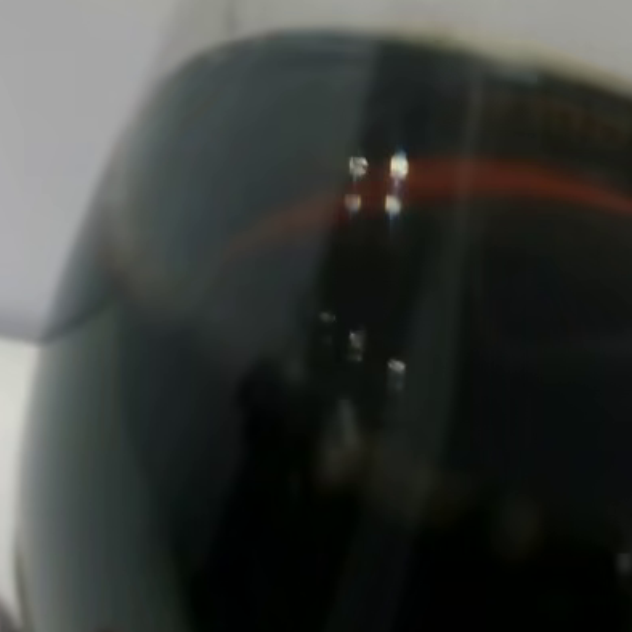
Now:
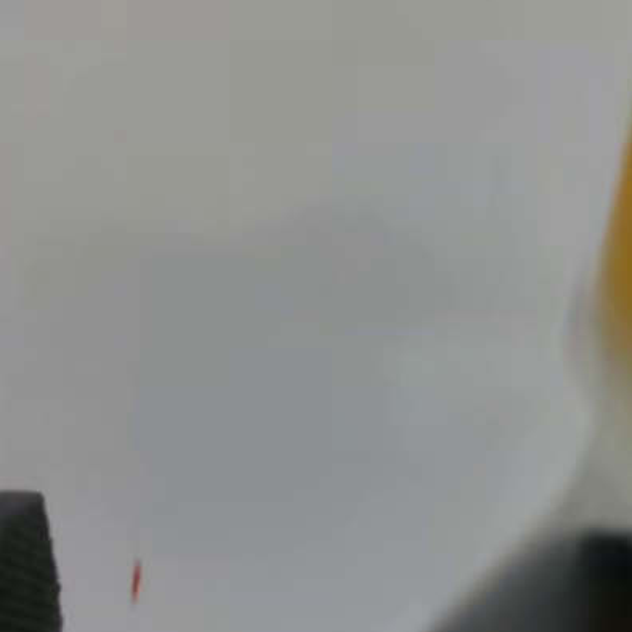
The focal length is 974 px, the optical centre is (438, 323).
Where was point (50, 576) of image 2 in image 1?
on the gripper
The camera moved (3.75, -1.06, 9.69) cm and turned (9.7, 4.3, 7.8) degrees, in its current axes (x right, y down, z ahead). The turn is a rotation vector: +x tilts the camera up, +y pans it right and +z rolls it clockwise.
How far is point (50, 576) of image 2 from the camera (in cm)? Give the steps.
Match in image 1: it moves with the camera, so can't triangulate
Depth by eye ≈ 11.8 cm
